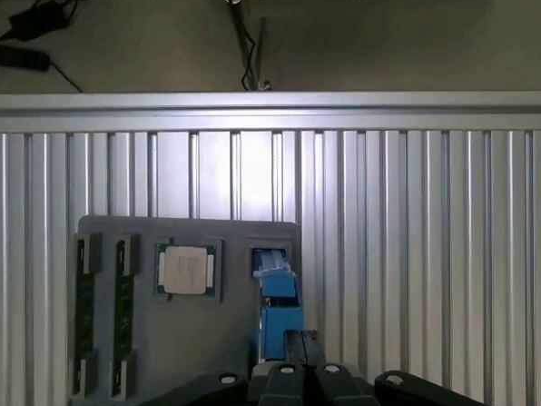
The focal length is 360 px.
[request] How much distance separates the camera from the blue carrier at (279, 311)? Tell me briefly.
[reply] Maybe 175 millimeters.
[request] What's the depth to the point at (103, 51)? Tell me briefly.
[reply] Roughly 1171 millimeters.
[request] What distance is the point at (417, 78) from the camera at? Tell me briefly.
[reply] Roughly 1151 millimeters from the viewpoint.
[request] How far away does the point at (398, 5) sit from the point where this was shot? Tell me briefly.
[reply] 1159 millimeters.
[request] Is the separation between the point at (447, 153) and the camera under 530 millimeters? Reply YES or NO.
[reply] YES.
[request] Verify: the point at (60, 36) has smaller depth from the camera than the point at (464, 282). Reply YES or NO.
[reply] NO.
